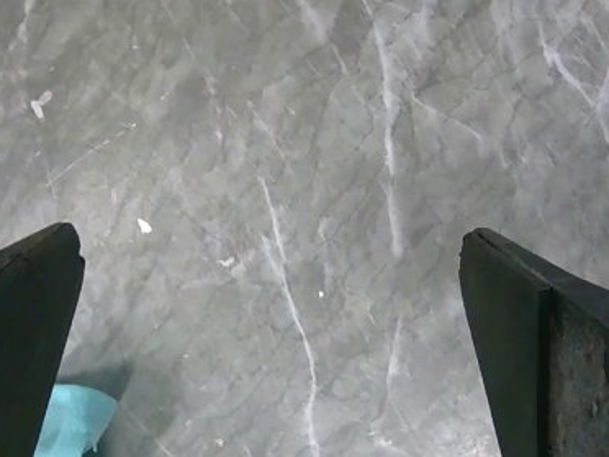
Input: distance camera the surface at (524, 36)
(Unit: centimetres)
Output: About 21.4 centimetres.
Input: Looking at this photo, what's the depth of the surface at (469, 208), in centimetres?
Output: Looks like 22.6 centimetres.
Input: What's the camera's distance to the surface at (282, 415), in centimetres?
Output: Somewhere near 25.1 centimetres.
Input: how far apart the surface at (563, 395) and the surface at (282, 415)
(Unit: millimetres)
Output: Roughly 166 millimetres in a straight line.
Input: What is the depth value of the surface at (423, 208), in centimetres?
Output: I'd estimate 22.9 centimetres.
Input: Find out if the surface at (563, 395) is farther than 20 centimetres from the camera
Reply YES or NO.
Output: NO
